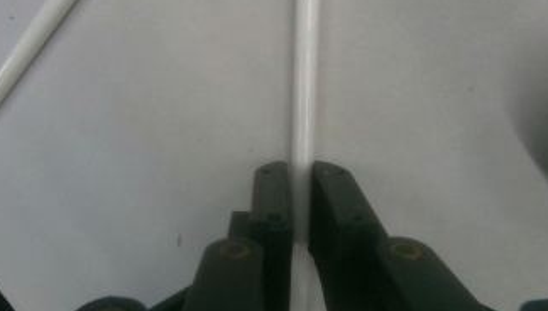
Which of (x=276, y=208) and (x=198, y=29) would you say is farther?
(x=198, y=29)

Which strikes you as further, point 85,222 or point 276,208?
point 85,222

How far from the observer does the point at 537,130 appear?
0.108 meters

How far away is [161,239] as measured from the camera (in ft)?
0.365

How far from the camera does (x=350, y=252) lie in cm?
6.7

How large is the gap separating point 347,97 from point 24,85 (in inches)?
3.77

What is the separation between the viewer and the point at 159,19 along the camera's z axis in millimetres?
106

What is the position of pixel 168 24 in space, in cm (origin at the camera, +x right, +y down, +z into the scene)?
(-3.1, -3.8, 10.7)

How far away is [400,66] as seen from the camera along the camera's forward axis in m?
0.107

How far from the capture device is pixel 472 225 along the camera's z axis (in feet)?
0.363

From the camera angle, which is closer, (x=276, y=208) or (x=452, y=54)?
(x=276, y=208)

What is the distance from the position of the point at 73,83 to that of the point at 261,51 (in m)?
0.056

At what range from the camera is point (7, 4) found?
0.106 meters

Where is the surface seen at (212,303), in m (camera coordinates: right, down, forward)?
(-0.009, 0.021, 0.052)

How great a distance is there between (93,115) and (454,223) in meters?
0.113

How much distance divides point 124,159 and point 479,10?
11.2 centimetres

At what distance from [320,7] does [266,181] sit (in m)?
0.055

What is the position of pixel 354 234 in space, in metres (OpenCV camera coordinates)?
(0.015, 0.014, 0.067)

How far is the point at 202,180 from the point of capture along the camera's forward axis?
0.110 m

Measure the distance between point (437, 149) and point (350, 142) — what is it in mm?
25

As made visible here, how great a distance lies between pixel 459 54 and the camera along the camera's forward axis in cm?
10.7
